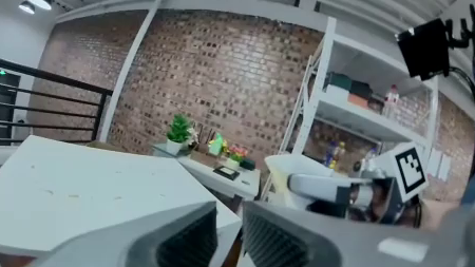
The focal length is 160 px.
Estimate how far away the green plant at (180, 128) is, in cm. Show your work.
Real size: about 17.9 cm
Opposite edges: (175, 142), (184, 117)
Size in the image = sqrt((184 - 175)^2 + (142 - 117)^2) = 27 px
Depth = focal length * real size / size in the image = 160 * 17.9 / 27 = 106.1 cm
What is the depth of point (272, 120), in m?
1.49
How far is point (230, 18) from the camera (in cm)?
170.1
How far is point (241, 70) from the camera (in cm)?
161.7
